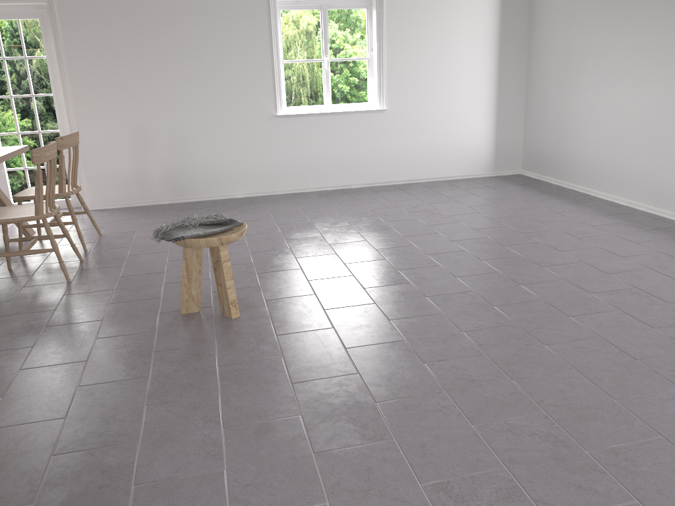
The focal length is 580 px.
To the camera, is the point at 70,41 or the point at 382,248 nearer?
the point at 382,248

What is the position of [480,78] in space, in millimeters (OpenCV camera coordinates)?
(1621, -1981, 6641)

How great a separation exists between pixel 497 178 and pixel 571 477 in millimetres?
5321

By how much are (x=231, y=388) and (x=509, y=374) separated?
3.95ft

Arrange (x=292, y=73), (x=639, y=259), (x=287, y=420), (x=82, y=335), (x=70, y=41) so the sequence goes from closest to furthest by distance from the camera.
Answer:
1. (x=287, y=420)
2. (x=82, y=335)
3. (x=639, y=259)
4. (x=70, y=41)
5. (x=292, y=73)

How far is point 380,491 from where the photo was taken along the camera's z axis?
6.11 ft

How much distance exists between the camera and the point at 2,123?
5866 millimetres

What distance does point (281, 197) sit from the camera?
247 inches

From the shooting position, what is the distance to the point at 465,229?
15.7 ft

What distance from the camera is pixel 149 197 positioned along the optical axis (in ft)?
20.3

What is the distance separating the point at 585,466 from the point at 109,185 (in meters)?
5.39

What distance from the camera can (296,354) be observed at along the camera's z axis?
2794 millimetres

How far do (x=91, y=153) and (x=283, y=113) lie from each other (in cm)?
201

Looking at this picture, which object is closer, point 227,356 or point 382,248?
point 227,356

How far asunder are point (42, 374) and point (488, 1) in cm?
583

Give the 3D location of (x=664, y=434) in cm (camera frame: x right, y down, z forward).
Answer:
(117, 65, 209)

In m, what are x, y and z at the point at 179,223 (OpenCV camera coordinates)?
(-0.88, -0.17, 3.24)

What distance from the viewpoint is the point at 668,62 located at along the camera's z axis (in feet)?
15.5

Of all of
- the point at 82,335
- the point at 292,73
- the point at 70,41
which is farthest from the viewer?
the point at 292,73

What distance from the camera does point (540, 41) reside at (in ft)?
21.1

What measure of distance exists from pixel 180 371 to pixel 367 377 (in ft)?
2.80

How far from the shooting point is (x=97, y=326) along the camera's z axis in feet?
10.5

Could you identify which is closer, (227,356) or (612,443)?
(612,443)
